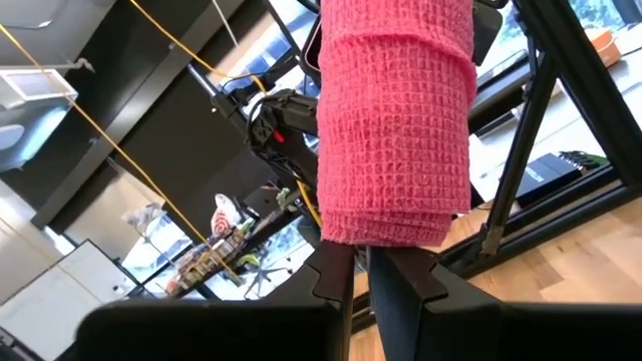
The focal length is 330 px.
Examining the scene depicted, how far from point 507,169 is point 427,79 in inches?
17.36

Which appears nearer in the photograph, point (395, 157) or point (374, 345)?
point (395, 157)

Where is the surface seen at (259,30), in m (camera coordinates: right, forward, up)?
(-0.624, 3.127, 1.487)

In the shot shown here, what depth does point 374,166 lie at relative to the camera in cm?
9.4

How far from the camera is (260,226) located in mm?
2212

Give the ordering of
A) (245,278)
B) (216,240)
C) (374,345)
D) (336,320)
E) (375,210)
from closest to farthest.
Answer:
(336,320), (375,210), (374,345), (216,240), (245,278)

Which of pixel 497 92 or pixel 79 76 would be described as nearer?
pixel 497 92

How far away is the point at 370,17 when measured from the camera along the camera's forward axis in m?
0.098

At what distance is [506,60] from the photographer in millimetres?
869

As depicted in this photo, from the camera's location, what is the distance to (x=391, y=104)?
9.5cm

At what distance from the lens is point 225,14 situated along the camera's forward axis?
3107 millimetres

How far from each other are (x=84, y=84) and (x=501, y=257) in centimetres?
429.3

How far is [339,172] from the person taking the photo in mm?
99

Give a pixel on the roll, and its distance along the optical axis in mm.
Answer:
(394, 119), 94 mm

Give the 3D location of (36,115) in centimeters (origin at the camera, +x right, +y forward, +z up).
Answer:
(-275.6, 307.7, 65.4)

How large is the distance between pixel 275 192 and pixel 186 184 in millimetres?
1763

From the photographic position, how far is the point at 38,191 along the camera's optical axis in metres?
3.932

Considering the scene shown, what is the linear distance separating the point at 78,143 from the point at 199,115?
152.9 centimetres
